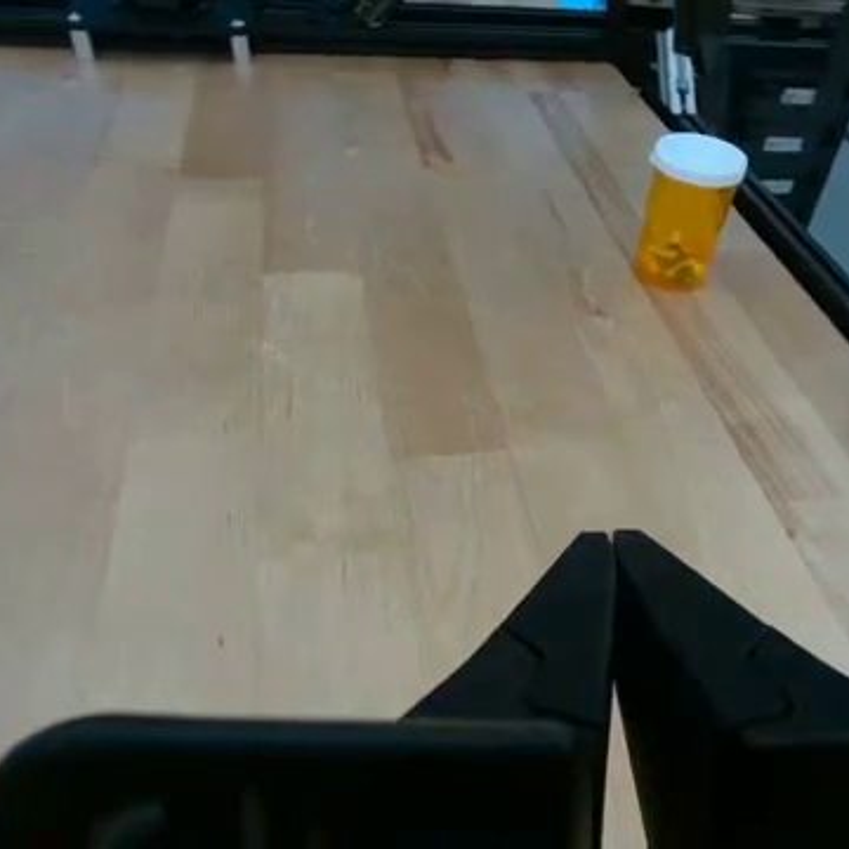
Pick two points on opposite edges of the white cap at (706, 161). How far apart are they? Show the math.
True size ~ 4.3 cm
Endpoints: (655, 149), (744, 171)
Size in pixels = sqrt((744 - 655)**2 + (171 - 149)**2) = 92 px
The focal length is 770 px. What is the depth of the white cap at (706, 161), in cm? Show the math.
Distance = focal length * true size / size in pixels = 770 * 4.3 / 92 = 36.0 cm
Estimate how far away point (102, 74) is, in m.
0.52
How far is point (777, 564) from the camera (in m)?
0.27
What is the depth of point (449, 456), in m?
0.29
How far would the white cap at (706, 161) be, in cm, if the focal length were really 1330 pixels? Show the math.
Distance = focal length * true size / size in pixels = 1330 * 4.3 / 92 = 62.2 cm
